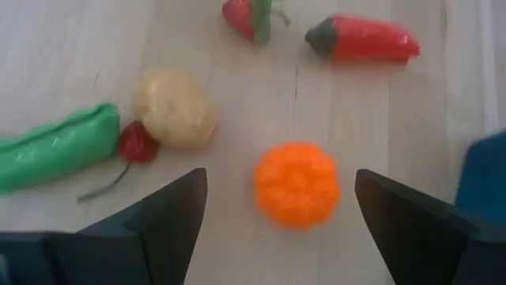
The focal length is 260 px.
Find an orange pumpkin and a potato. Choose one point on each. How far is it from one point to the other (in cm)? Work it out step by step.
Orange pumpkin: pixel (297, 197), depth ≈ 14.0 cm
Potato: pixel (176, 112), depth ≈ 14.4 cm
Difference in the image plane ≈ 8.2 cm
Depth difference = 14.4 - 14.0 = 0.4 cm
Straight-line distance = √(difference in the image plane² + depth difference²) = √(8.2² + 0.4²) = 8.2 cm
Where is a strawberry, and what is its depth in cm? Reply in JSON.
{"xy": [247, 13], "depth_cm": 17.4}
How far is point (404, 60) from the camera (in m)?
0.200
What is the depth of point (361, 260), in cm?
17.4
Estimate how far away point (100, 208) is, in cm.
16.1
